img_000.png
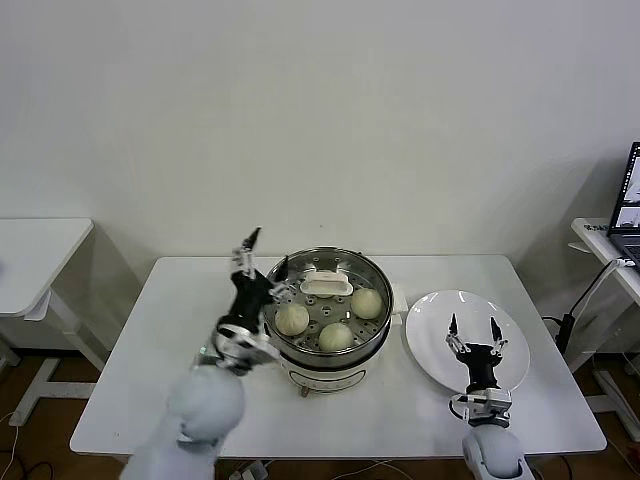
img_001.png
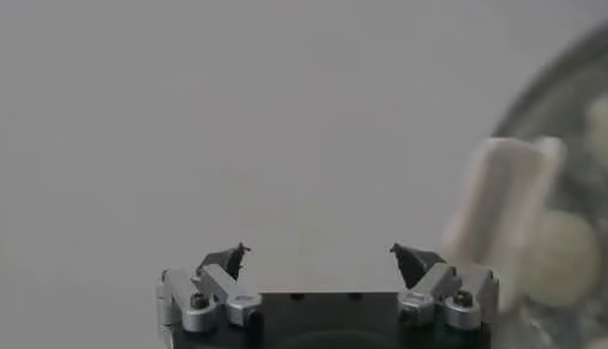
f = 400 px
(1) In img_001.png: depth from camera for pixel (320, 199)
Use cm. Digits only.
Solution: 54.0
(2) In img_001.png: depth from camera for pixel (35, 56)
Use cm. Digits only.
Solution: 50.7
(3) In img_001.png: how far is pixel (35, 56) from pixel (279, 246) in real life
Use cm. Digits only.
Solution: 40.5
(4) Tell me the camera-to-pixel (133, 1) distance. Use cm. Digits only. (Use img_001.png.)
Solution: 53.1
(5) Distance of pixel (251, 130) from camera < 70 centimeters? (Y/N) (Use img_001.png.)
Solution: Y
